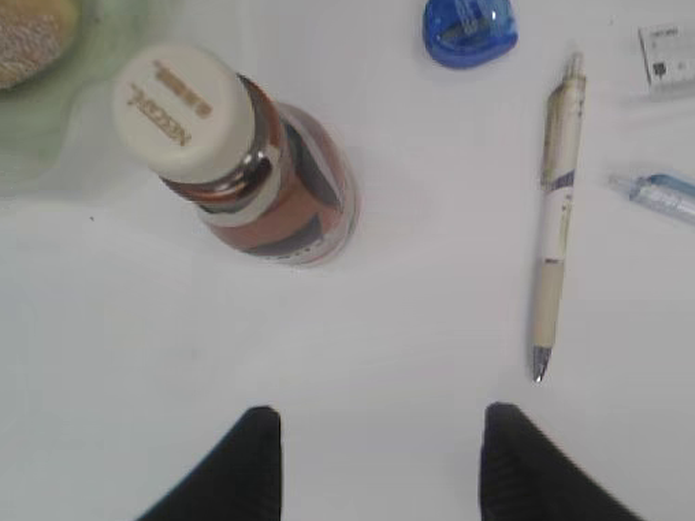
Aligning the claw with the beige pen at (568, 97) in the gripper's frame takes 86 mm right and 39 mm up.
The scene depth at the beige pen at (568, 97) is 300 mm.
